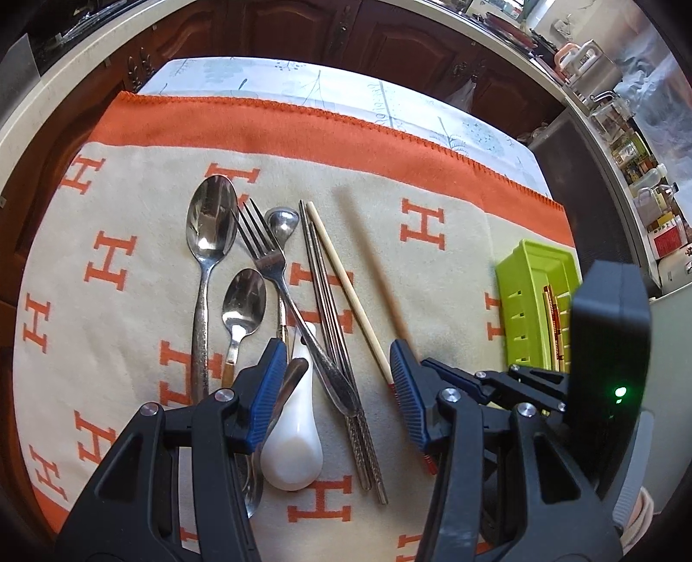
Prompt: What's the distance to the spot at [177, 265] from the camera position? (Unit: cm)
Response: 16.6 centimeters, roughly.

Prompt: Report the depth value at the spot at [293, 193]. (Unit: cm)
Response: About 20.7 centimeters from the camera.

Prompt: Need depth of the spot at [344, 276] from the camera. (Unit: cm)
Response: It's about 19.0 centimeters away.

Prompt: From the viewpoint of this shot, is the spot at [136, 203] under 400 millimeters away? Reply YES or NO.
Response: YES

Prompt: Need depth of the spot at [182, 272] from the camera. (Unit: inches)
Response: About 6.5 inches from the camera.

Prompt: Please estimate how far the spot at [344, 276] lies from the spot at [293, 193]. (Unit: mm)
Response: Just about 79 millimeters.

